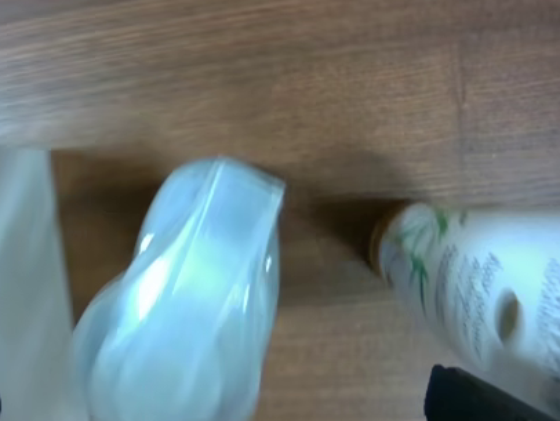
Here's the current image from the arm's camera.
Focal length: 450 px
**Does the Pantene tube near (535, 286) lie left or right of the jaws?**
right

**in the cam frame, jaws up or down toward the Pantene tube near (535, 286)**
up

